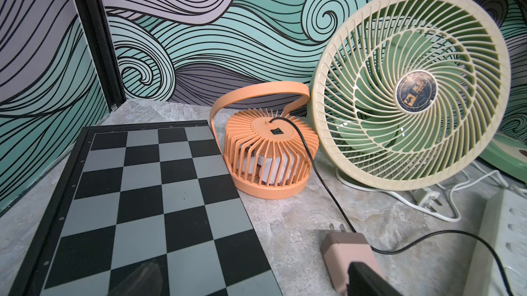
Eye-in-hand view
Question: How far is the small orange fan at pixel <267, 160> in front of your fingers, counting only the direction they point? Roughly is fine.
Answer: 138 millimeters

Question: How far is the small orange fan at pixel <267, 160> displaced sideways from the gripper fingers? Roughly is fine.
Answer: Right 15 millimeters

